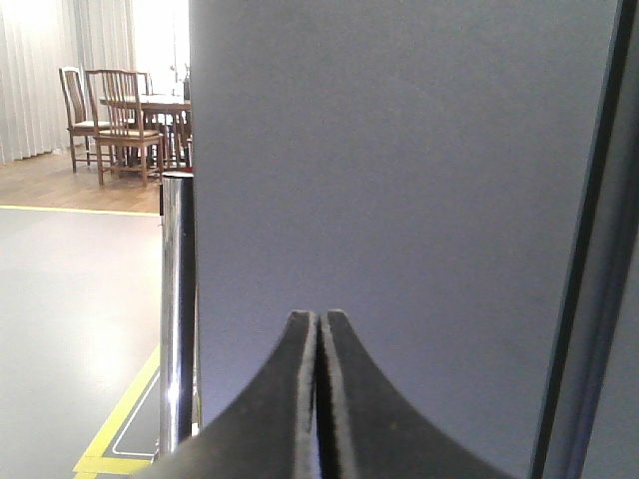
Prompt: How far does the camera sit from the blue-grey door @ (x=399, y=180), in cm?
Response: Approximately 48.4 cm.

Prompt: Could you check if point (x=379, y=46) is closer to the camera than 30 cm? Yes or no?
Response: No.

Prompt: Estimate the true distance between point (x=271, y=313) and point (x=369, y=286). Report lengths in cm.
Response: Approximately 11.0 cm.

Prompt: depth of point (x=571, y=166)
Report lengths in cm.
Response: Approximately 46.9 cm.

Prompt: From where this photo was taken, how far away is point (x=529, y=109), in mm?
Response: Approximately 458 mm.

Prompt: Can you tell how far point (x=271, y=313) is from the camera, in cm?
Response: Approximately 52.5 cm.

